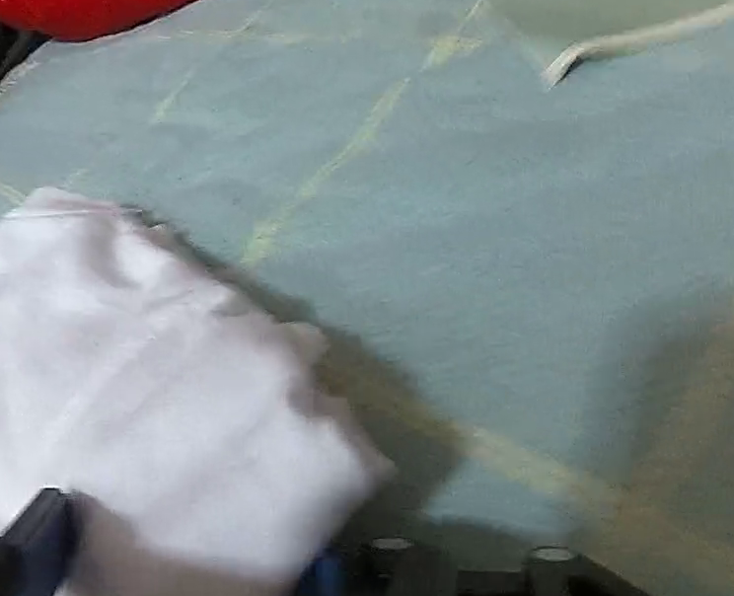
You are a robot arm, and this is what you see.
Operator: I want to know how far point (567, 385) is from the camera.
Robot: Roughly 15.9 centimeters.
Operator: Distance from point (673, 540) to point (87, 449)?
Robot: I'd say 11.8 centimeters.
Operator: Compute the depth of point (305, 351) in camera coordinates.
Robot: It's roughly 15.2 centimeters from the lens.
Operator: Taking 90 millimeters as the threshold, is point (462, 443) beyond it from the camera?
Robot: yes
